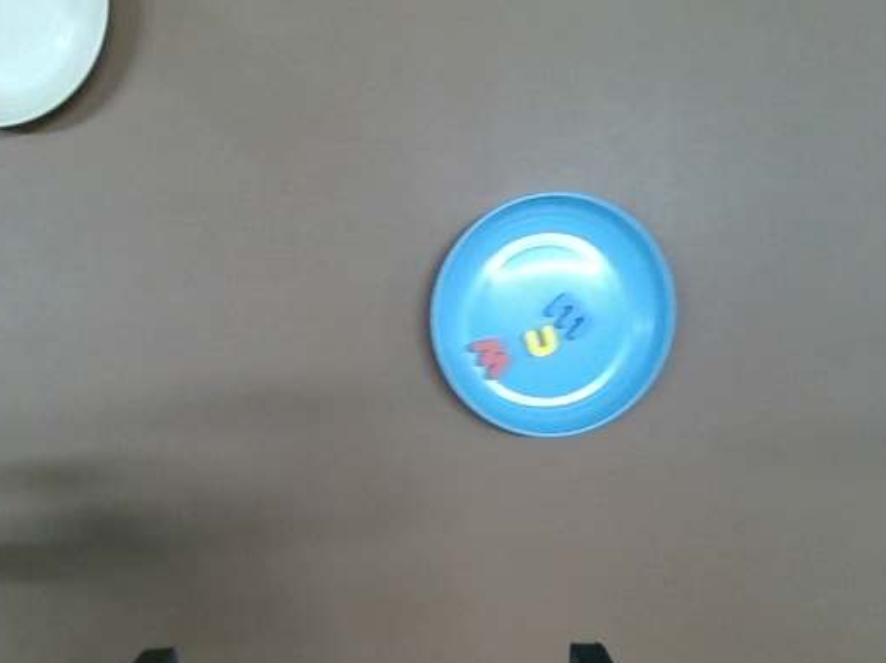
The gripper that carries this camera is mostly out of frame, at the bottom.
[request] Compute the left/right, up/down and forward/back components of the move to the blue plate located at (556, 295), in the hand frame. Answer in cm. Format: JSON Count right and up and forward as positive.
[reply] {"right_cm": 12.8, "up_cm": 11.3, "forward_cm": 40.5}
